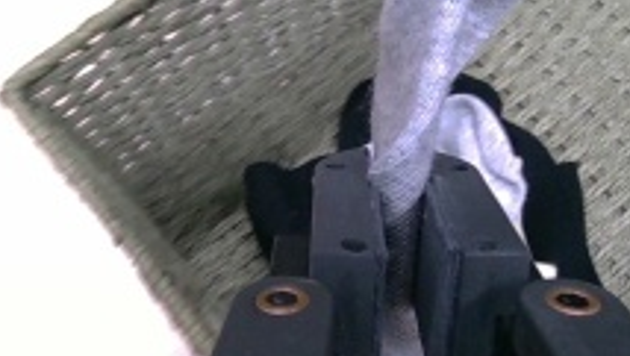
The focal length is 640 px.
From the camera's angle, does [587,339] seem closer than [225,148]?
Yes

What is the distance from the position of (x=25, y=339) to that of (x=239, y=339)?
0.28 metres

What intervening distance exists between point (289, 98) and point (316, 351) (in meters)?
0.28

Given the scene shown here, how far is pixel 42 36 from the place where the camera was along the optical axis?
36.5 cm

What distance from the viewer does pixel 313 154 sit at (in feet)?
1.08

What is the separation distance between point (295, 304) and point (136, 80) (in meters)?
0.21

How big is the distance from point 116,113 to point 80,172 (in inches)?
2.46

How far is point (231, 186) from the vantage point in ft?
1.07

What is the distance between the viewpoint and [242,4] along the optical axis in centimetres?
27.3

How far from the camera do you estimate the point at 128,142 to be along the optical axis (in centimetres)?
29.2

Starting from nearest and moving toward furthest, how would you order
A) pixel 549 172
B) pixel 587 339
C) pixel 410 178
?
pixel 587 339 → pixel 410 178 → pixel 549 172

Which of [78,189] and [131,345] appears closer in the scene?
[78,189]

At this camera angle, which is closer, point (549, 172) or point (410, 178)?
point (410, 178)

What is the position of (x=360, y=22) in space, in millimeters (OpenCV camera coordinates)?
(26, -85, 354)

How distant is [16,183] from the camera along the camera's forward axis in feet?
1.11

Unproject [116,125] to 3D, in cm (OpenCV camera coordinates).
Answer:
(-8.4, -2.2, 27.6)

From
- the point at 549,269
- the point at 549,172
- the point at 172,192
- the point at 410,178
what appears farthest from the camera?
the point at 172,192

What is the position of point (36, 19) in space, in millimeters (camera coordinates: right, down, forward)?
(-155, -89, 369)

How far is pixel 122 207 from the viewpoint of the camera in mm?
238

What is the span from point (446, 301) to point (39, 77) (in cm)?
18.8

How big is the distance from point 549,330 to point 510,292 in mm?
14

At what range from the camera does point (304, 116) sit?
0.34m

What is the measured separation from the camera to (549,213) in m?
0.29
